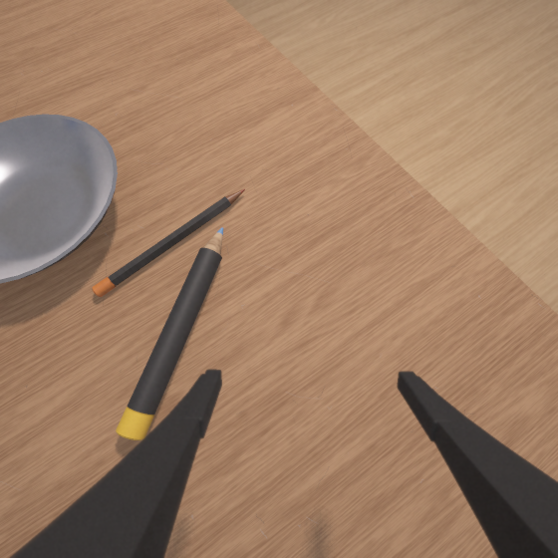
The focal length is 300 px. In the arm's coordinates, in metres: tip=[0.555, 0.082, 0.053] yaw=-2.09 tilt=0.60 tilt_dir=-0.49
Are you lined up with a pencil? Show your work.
Pencil: pixel (163, 245)
Going straight down, the gripper lands at: (300, 384)
Gap right in the image: about -0.101 m
Gap up in the image: about 0.096 m
Image right, in the arm's axes = (cos(yaw), sin(yaw)) = (cos(-2.09), sin(-2.09)) = (-0.496, -0.868)
Image up, in the arm's axes = (-sin(yaw), cos(yaw)) = (0.868, -0.496)
Move = gap right * image right + gap up * image up = -0.101 * (-0.496, -0.868) + 0.096 * (0.868, -0.496) = (0.133, 0.040) m
New position = tip + move = (0.555, 0.082) + (0.133, 0.040) = (0.688, 0.122) m
Distance to move = sqrt(0.133^2 + 0.040^2) = 0.139 m
Lined up (within 0.02 m)? 0.139 >= 0.02, so no
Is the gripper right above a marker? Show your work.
Marker: pixel (170, 343)
Going straight down, the gripper lands at: (300, 384)
Gap right in the image: about -0.082 m
Gap up in the image: about 0.023 m
Image right, in the arm's axes = (cos(yaw), sin(yaw)) = (cos(-2.09), sin(-2.09)) = (-0.496, -0.868)
Image up, in the arm's axes = (-sin(yaw), cos(yaw)) = (0.868, -0.496)
Move = gap right * image right + gap up * image up = -0.082 * (-0.496, -0.868) + 0.023 * (0.868, -0.496) = (0.061, 0.060) m
New position = tip + move = (0.555, 0.082) + (0.061, 0.060) = (0.616, 0.142) m
Distance to move = sqrt(0.061^2 + 0.060^2) = 0.086 m
Lined up (within 0.02 m)? 0.086 >= 0.02, so no
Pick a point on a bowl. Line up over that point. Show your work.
Bowl: pixel (50, 190)
Going straight down, the gripper lands at: (300, 384)
Gap right in the image: about -0.208 m
Gap up in the image: about 0.152 m
Image right, in the arm's axes = (cos(yaw), sin(yaw)) = (cos(-2.09), sin(-2.09)) = (-0.496, -0.868)
Image up, in the arm's axes = (-sin(yaw), cos(yaw)) = (0.868, -0.496)
Move = gap right * image right + gap up * image up = -0.208 * (-0.496, -0.868) + 0.152 * (0.868, -0.496) = (0.235, 0.105) m
New position = tip + move = (0.555, 0.082) + (0.235, 0.105) = (0.790, 0.187) m
Distance to move = sqrt(0.235^2 + 0.105^2) = 0.257 m
Already lined up (within 0.02 m)? 0.257 >= 0.02, so no
